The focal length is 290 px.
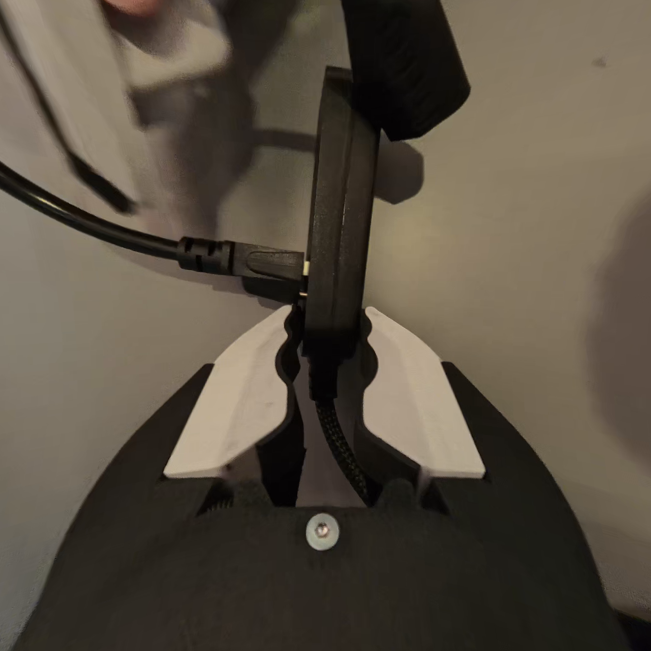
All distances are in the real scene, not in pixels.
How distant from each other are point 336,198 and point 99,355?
17.2 centimetres

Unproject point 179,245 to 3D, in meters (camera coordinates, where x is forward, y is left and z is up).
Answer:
(0.133, 0.066, 0.036)

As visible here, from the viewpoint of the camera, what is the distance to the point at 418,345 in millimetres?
100

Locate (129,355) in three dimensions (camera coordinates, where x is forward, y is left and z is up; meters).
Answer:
(0.179, 0.119, -0.019)

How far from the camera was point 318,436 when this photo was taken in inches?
6.61

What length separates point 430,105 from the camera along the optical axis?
10.5 centimetres

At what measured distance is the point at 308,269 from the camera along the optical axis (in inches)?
5.10

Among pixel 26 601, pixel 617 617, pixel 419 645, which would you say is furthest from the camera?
pixel 26 601

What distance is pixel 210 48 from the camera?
0.339ft

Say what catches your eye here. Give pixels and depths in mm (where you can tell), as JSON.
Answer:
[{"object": "black power strip", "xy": [343, 224], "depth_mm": 119}, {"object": "black plug", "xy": [274, 264], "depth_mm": 131}, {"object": "large black block", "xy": [401, 59], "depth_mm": 94}, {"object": "braided black cable", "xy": [338, 444]}]

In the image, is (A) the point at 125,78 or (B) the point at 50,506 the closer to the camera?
(A) the point at 125,78

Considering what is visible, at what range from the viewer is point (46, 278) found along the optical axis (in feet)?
0.600

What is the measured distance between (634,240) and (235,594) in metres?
0.208

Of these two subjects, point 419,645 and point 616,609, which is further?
point 616,609

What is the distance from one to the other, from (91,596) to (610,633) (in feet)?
0.258

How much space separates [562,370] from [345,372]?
11.4 cm

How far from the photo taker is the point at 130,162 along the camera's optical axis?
3.83 inches

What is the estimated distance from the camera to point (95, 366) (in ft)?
0.600
